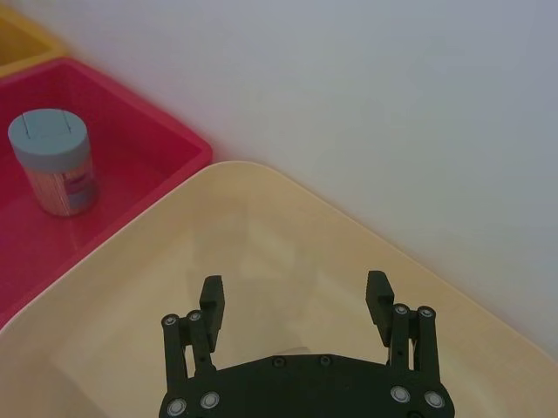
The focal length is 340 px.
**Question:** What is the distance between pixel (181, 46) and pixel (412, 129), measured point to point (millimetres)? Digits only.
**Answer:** 209

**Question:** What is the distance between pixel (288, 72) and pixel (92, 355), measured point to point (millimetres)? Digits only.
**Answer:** 243

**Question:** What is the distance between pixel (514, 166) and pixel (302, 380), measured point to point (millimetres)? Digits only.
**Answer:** 180

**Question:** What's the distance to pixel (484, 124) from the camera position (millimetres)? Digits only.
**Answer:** 197

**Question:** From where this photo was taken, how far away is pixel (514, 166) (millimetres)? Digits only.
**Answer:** 200

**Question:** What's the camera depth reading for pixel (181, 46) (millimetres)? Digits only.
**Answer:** 298

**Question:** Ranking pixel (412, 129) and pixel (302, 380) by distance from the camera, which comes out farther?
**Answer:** pixel (412, 129)

